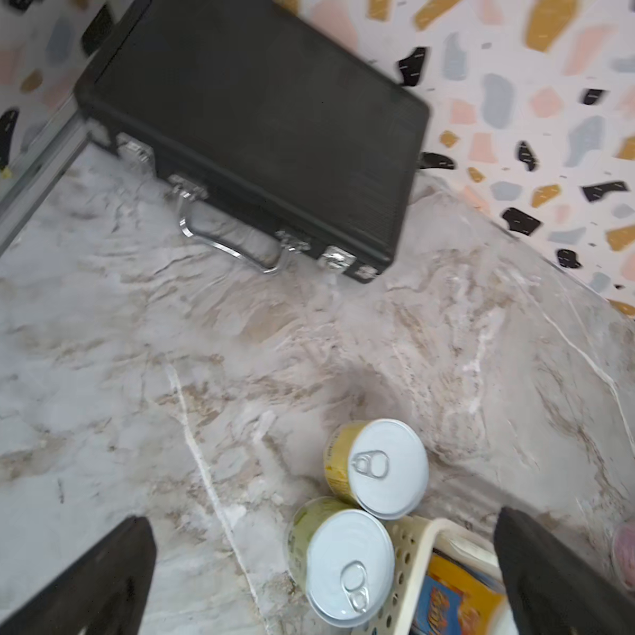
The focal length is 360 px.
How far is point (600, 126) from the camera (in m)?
0.376
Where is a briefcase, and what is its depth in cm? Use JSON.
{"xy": [263, 126], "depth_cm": 32.4}
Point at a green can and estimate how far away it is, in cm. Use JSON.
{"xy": [346, 560], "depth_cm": 27.0}
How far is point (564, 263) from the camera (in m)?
0.543
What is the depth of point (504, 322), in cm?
45.9
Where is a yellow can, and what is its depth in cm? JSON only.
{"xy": [378, 466], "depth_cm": 29.5}
